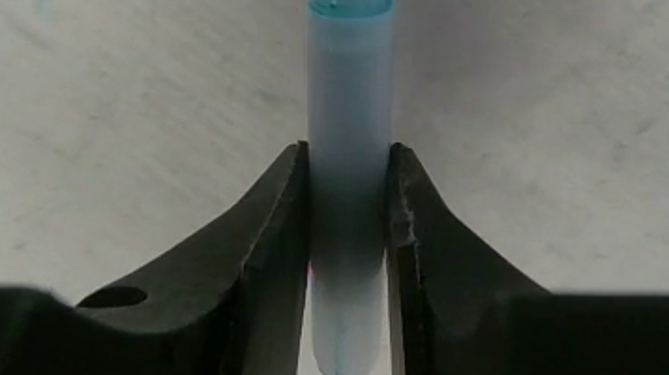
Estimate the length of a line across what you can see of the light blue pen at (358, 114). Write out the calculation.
Physical span: about 1.4 cm
Endpoints: (307, 113), (389, 115)
Span in pixels = sqrt((389 - 307)^2 + (115 - 113)^2) = 82 px
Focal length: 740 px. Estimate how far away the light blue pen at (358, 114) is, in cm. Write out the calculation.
Distance = focal length * physical span / span in pixels = 740 * 1.4 / 82 = 12.6 cm
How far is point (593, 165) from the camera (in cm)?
16.3
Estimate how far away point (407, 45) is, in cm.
15.6
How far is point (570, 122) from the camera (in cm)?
15.8
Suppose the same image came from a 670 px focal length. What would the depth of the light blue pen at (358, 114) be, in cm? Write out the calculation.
Distance = focal length * physical span / span in pixels = 670 * 1.4 / 82 = 11.4 cm
